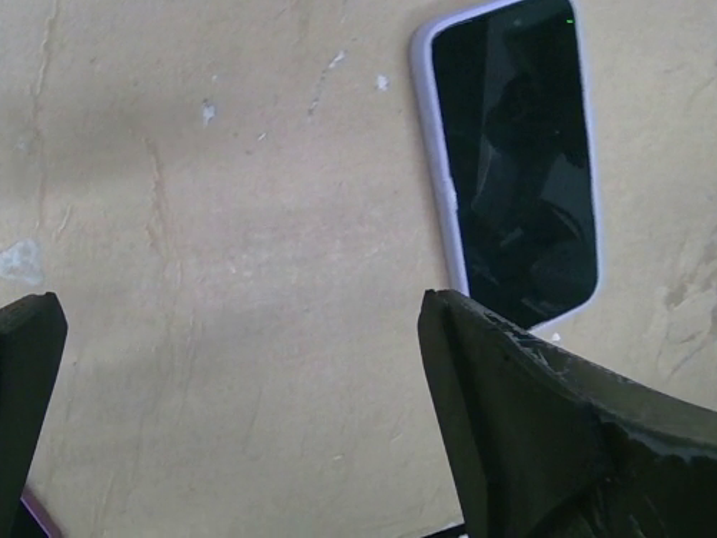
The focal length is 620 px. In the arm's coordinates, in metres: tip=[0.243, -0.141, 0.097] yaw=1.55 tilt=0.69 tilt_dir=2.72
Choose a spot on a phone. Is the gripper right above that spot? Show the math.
Phone: at (495, 55)
Going straight down, the gripper lands at: (179, 220)
Error right in the picture ~ 0.124 m
Error up in the picture ~ 0.063 m
Picture right, in the arm's axes = (cos(yaw), sin(yaw)) = (cos(1.55), sin(1.55)) = (0.021, 1.000)
Picture up, in the arm's axes = (-sin(yaw), cos(yaw)) = (-1.000, 0.021)
Move = error right * picture right + error up * picture up = 0.124 * (0.021, 1.000) + 0.063 * (-1.000, 0.021) = (-0.060, 0.125) m
Target = tip + move = (0.243, -0.141) + (-0.060, 0.125) = (0.183, -0.016) m
Length of the move = sqrt((-0.060)**2 + 0.125**2) = 0.139 m
Lined up (within 0.02 m)? 0.139 >= 0.02, so no
